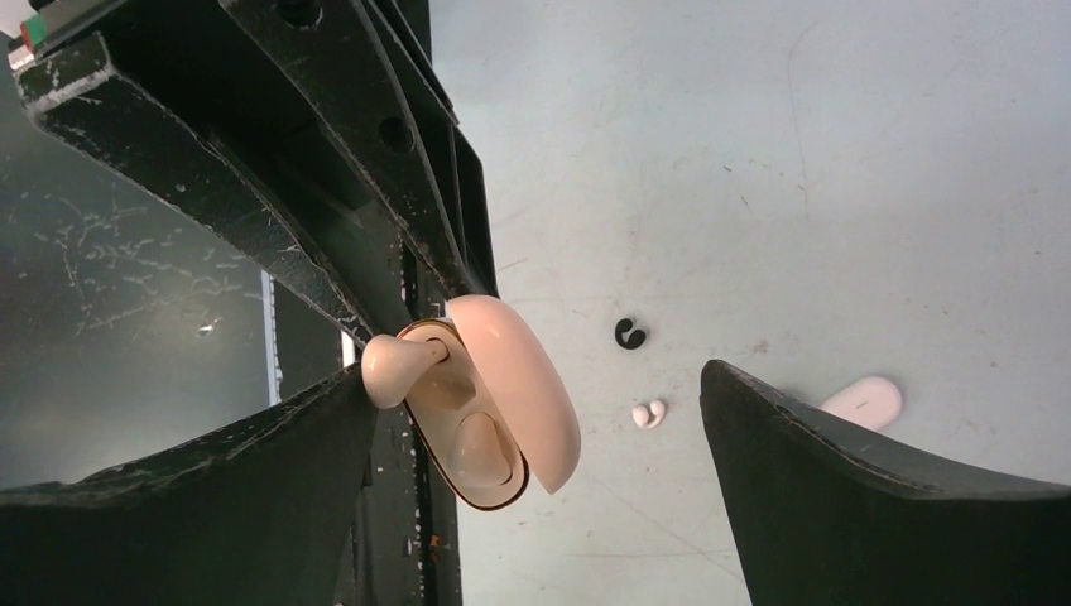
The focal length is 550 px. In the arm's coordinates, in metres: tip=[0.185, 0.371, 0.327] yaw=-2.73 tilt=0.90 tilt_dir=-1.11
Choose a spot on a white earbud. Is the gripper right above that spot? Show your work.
White earbud: at (395, 360)
Where the gripper would land: (537, 369)
Gap right in the image ≈ -0.032 m
Gap up in the image ≈ 0.004 m
Image right, in the arm's axes = (cos(yaw), sin(yaw)) = (cos(-2.73), sin(-2.73)) = (-0.916, -0.400)
Image up, in the arm's axes = (-sin(yaw), cos(yaw)) = (0.400, -0.916)
Move = gap right · image right + gap up · image up = -0.032 · (-0.916, -0.400) + 0.004 · (0.400, -0.916) = (0.031, 0.009) m
New position = tip + move = (0.185, 0.371) + (0.031, 0.009) = (0.216, 0.380) m
Length of the move = √(0.031² + 0.009²) = 0.032 m
Lined up (within 0.02 m)? 0.032 ≥ 0.02, so no
